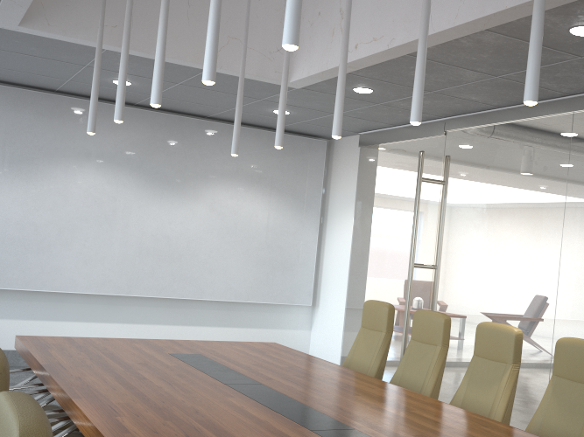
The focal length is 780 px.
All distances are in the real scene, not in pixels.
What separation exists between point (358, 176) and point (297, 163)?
1.02 metres

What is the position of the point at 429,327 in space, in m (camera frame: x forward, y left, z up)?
(6.07, -1.09, -0.86)

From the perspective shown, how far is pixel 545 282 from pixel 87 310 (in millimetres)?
5931

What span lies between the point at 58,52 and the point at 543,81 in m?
4.63

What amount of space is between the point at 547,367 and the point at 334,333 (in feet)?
14.0

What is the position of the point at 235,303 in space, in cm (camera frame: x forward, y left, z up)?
(1120, 82, -123)

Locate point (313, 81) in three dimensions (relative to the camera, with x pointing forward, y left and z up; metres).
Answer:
(7.85, -0.22, 1.37)

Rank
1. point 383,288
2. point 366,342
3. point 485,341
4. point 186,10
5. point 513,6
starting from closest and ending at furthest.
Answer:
point 513,6 → point 485,341 → point 366,342 → point 186,10 → point 383,288

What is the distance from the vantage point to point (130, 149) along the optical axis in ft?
33.9

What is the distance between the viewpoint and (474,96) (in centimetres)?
781

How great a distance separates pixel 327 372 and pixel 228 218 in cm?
540

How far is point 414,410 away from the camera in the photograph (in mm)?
4612

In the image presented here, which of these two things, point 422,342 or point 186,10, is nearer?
point 422,342

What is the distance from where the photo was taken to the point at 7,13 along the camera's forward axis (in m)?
6.52

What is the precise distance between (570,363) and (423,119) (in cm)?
509

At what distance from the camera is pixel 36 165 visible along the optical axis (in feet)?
32.3

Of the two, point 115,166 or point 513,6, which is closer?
point 513,6

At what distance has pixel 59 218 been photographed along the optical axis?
32.7 ft

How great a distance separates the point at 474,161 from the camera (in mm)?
8599

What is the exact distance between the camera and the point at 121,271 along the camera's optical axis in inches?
405

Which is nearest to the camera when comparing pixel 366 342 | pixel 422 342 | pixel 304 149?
pixel 422 342

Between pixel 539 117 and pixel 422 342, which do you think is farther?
pixel 539 117

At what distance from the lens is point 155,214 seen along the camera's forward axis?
1048cm
